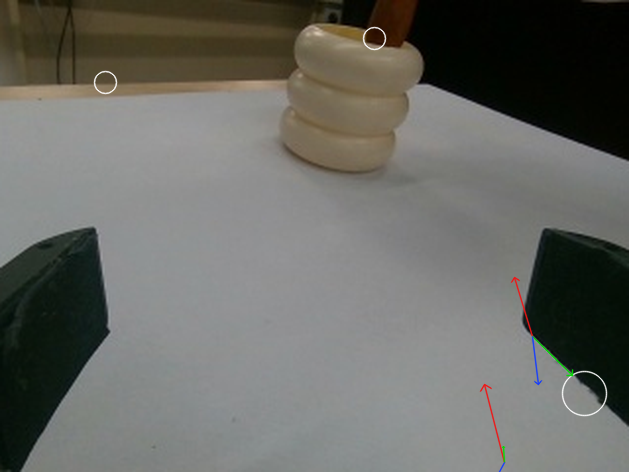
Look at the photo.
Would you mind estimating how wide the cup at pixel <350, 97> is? 97 mm
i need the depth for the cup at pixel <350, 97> 322 mm
